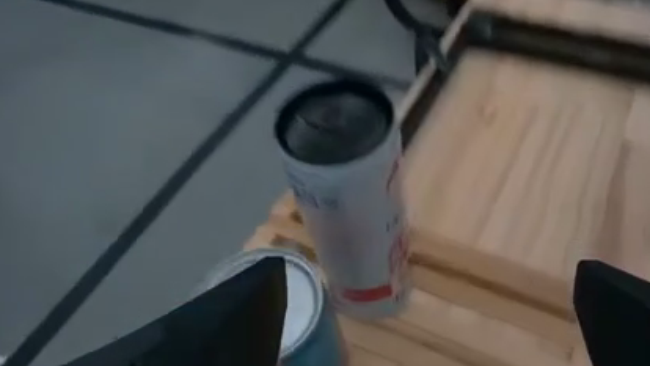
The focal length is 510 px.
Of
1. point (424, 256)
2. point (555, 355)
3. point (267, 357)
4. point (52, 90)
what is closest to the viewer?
point (267, 357)

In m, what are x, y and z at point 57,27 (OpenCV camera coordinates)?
(-1.240, -0.728, 2.595)

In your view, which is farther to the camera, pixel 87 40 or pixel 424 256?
pixel 87 40

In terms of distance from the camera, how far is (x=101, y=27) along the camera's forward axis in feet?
8.347

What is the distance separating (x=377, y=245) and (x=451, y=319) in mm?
95

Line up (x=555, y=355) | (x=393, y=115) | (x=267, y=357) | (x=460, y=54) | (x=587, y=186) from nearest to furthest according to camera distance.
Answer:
1. (x=267, y=357)
2. (x=393, y=115)
3. (x=555, y=355)
4. (x=587, y=186)
5. (x=460, y=54)

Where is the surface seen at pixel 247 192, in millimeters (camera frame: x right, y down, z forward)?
(-248, 32, 1730)

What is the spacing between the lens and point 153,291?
1546mm

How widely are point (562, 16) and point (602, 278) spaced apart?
2.546 ft

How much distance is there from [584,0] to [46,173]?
1846mm

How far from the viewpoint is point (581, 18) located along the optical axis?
73.4cm

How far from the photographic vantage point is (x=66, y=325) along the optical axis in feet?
4.990

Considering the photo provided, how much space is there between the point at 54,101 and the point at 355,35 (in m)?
1.253

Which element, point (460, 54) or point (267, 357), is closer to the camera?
point (267, 357)

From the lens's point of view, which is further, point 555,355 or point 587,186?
point 587,186

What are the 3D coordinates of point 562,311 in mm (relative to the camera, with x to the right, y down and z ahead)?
(150, 82, 301)

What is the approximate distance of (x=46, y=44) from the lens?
2.505 metres

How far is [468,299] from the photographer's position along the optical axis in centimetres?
31.7

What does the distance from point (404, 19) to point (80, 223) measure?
55.87 inches

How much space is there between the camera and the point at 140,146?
1.965m

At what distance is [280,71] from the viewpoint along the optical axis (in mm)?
2129

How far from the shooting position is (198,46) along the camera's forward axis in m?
2.333

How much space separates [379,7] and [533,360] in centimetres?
220.5
